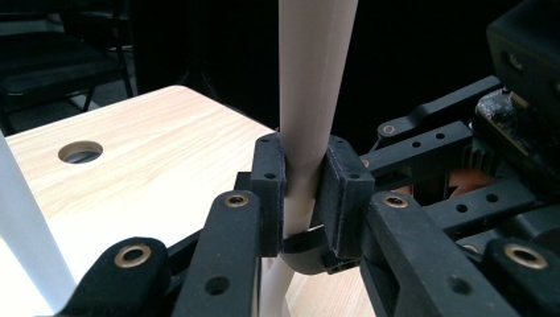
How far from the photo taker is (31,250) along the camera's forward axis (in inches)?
6.29

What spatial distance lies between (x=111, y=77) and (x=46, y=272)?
3.593ft

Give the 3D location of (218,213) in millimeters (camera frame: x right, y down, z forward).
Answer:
(-15, 13, 69)

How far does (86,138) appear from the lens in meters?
0.398

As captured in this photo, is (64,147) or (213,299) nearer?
(213,299)

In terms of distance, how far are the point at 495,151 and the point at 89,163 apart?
0.412m

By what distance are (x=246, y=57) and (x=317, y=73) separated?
142.8 centimetres

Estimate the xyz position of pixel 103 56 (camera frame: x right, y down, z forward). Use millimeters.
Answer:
(-673, -393, 1088)

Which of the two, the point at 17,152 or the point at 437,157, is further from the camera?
the point at 17,152

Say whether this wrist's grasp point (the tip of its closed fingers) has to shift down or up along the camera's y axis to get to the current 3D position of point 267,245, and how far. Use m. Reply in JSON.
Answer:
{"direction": "down", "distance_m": 0.024}

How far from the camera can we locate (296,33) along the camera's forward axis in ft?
0.222

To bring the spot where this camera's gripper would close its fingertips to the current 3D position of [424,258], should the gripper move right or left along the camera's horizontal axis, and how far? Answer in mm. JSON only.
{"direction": "right", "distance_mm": 18}

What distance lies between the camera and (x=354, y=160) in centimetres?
9.1

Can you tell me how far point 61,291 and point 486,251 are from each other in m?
0.241

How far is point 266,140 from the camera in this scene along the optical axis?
107mm

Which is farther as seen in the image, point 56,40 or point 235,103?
point 235,103

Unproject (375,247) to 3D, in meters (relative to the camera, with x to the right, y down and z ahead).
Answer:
(0.025, 0.023, 0.073)

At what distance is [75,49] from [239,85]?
0.711m

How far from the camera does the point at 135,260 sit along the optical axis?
0.057m

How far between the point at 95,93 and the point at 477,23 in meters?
1.835

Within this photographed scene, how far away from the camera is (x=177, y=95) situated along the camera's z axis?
54.6 cm

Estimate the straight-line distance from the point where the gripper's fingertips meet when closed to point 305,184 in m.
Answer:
0.012

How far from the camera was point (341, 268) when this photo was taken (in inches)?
4.77

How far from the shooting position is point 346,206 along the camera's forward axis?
8.1 centimetres

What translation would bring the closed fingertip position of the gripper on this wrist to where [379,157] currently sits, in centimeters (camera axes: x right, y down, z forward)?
(3.6, -0.2, 1.9)

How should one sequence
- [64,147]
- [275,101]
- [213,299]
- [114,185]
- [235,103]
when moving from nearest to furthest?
[213,299] → [114,185] → [64,147] → [275,101] → [235,103]

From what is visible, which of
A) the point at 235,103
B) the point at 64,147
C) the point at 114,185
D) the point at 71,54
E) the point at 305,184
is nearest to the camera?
the point at 305,184
